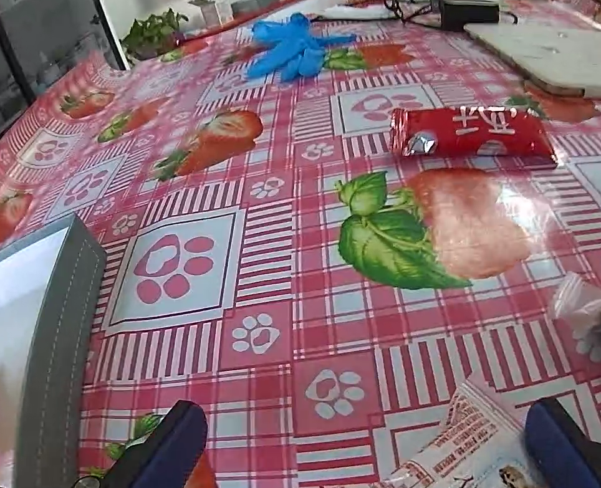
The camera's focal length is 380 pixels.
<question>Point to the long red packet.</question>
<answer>(471, 132)</answer>
